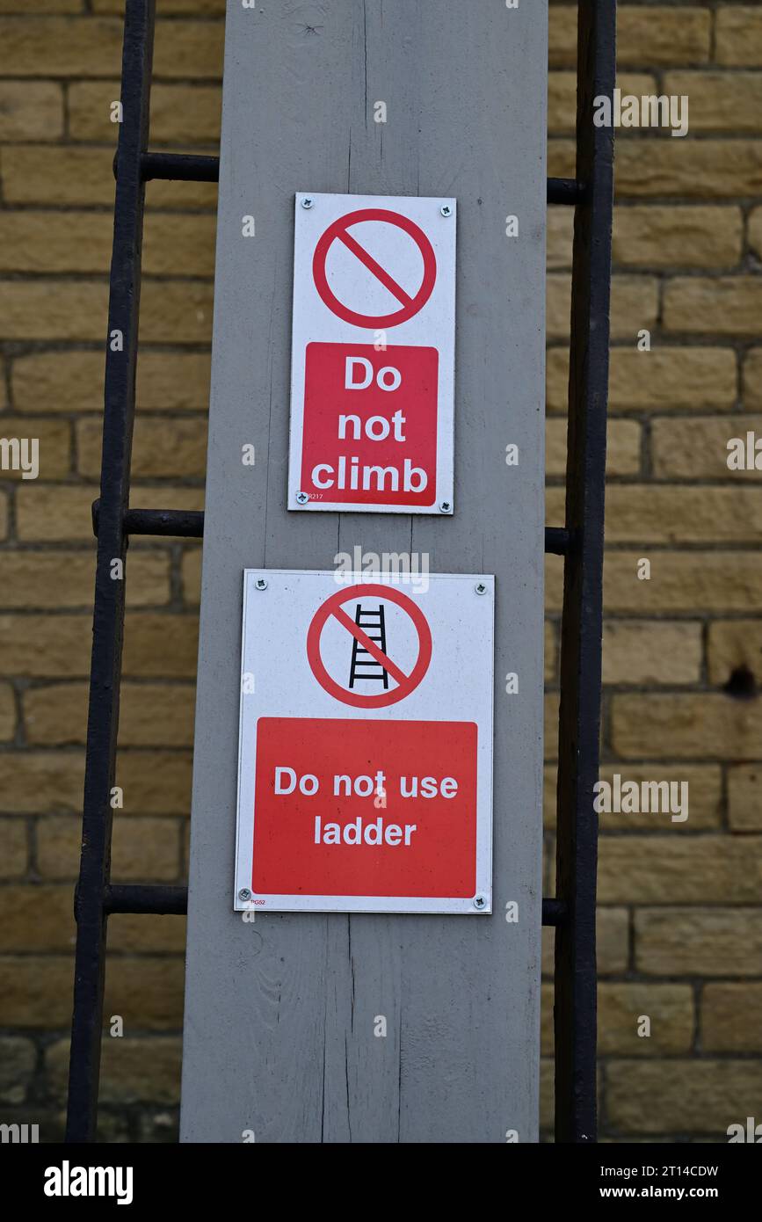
### What's the range from the camera to the white sign at 366,743, in centimeters? Leave out the unit.
110.5

### Which lies at the greater depth: the red rectangular panel at 364,808 or the spot at pixel 724,327?
spot at pixel 724,327

### Along the viewing direction, how far away is the red prohibition circle at 405,679, in centimeters? Leave out the unit.
111.2

### How much further from the lens than the ladder rung at 196,526 is the spot at pixel 620,899, in centimeters? Leave out the unit.
49.8

### 55 cm: is the spot at pixel 375,381 farther than that from the camera?
Yes

### What's the depth of the spot at pixel 172,553 in this frame, in centimeters? Leave out the unit.
164.2

